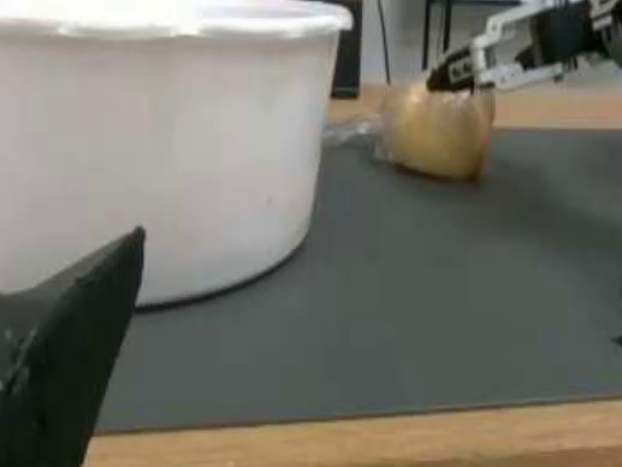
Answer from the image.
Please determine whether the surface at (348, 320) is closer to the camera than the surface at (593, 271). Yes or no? Yes.
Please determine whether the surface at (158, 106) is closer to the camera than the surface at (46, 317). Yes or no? No.
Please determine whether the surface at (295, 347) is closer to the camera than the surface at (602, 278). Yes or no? Yes.
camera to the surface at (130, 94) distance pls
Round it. 22 cm.
